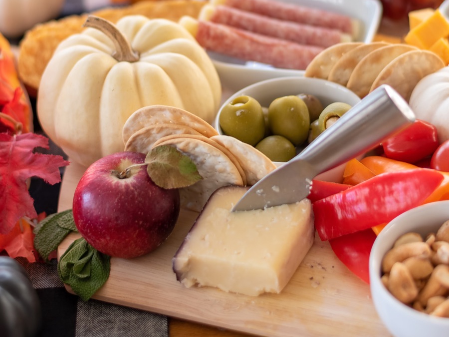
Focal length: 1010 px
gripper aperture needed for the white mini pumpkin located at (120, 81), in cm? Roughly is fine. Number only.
10
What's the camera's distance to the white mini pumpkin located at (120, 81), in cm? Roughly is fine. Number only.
56
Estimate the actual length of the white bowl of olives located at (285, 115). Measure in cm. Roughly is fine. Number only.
8
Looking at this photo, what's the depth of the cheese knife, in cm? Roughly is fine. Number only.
50
